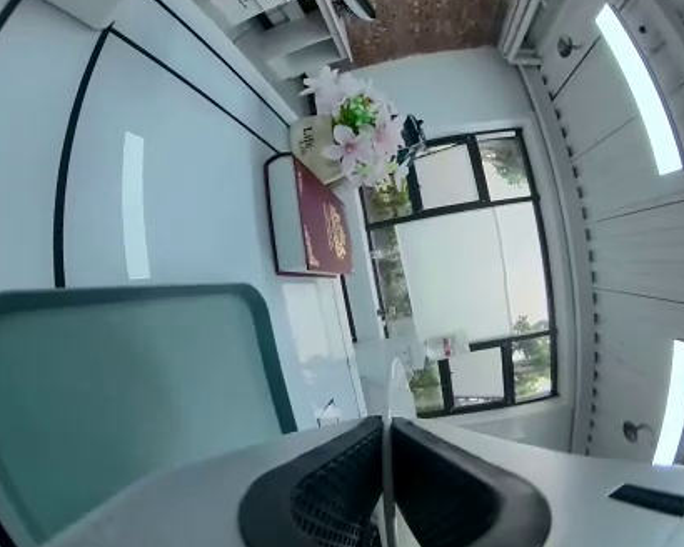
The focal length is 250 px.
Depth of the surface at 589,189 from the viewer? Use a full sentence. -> The camera is separated from the surface at 589,189 by 1841 millimeters.
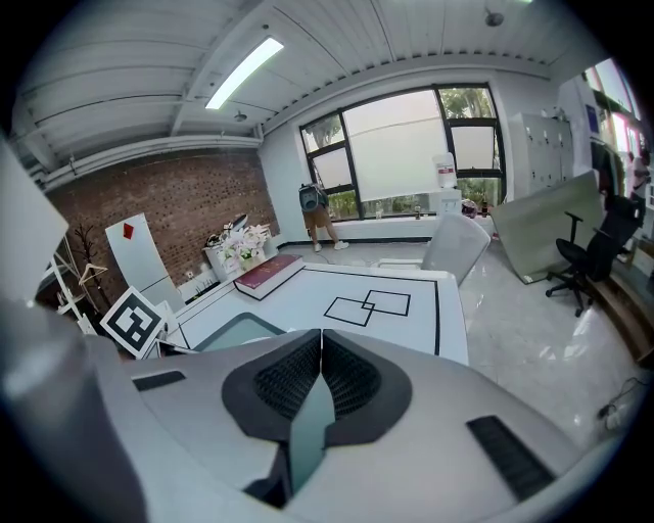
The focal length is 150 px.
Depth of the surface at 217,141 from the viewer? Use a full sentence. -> The camera is separated from the surface at 217,141 by 2094 millimeters.
